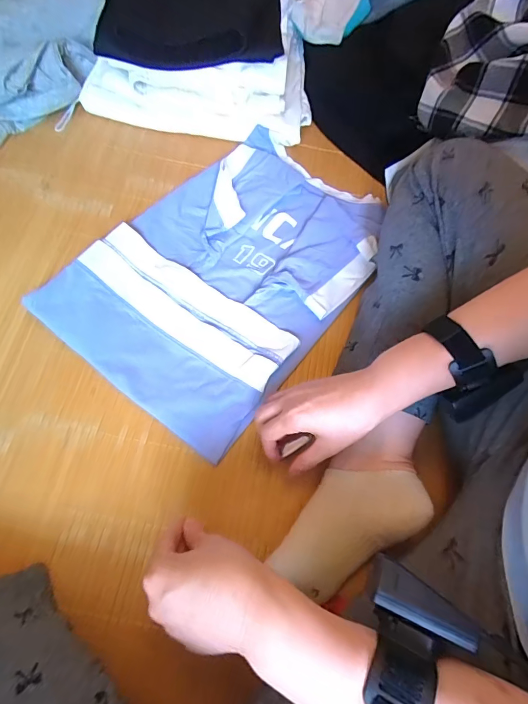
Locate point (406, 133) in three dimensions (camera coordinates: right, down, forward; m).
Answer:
(0.221, -0.339, 0.605)

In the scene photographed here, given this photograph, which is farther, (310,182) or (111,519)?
(310,182)

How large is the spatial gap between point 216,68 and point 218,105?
53 millimetres

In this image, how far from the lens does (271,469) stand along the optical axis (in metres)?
0.441

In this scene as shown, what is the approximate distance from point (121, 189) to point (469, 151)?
18.81 inches

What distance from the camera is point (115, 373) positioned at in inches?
18.33

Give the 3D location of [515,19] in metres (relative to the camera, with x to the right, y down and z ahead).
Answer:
(0.340, -0.450, 0.528)

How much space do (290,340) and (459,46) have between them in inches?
18.63

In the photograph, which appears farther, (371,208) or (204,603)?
(371,208)

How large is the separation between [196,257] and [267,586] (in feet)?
1.372

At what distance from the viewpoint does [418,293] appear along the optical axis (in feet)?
1.404

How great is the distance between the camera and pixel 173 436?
45.3cm

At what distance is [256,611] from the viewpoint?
248 millimetres

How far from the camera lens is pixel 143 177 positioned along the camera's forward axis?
0.606 metres

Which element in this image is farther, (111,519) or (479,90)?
(479,90)

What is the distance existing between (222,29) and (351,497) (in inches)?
24.44

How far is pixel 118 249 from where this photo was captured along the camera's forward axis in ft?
1.711

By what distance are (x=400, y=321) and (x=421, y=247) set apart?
0.086 m

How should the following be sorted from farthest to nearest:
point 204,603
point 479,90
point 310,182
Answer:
point 310,182
point 479,90
point 204,603

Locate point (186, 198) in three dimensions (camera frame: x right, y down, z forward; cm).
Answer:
(-11.6, -23.1, 58.6)

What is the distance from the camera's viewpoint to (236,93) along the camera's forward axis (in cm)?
60.7

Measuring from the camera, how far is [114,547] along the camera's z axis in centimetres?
40.6

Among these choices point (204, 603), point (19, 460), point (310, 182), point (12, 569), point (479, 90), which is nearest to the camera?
point (204, 603)
